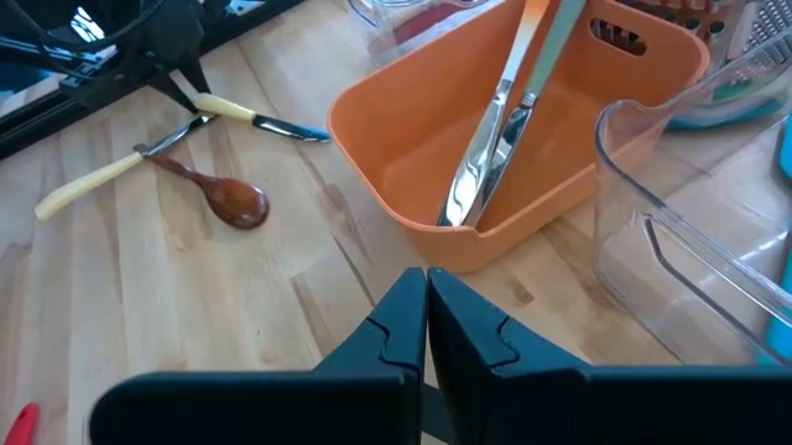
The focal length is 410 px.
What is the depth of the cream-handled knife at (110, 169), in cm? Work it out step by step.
Physical size ≈ 19.7 cm
Endpoints: (35, 213), (203, 116)
Size in the image = √((203 - 35)² + (213 - 116)²) = 194 px
Distance = focal length · physical size / size in the image = 410 · 19.7 / 194 = 41.6 cm
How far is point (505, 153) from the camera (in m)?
0.269
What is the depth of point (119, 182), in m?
0.423
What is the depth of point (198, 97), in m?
0.451
